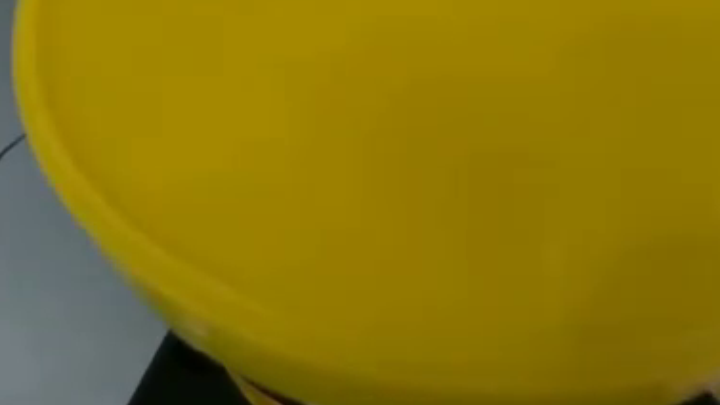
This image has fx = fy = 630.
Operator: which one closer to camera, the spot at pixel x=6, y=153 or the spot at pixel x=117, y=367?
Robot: spot at pixel x=117, y=367
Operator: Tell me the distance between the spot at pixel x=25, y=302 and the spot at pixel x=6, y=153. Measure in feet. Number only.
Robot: 1.5
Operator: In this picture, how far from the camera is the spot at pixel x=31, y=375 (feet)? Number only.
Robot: 4.4
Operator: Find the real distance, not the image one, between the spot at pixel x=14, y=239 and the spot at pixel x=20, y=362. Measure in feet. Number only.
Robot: 1.0
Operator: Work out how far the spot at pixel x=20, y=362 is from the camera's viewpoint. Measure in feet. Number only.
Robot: 4.4
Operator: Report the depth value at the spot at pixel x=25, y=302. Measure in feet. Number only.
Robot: 4.6
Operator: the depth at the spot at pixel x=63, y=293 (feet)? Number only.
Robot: 4.6
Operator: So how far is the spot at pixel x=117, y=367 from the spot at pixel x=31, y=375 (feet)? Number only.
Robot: 0.7
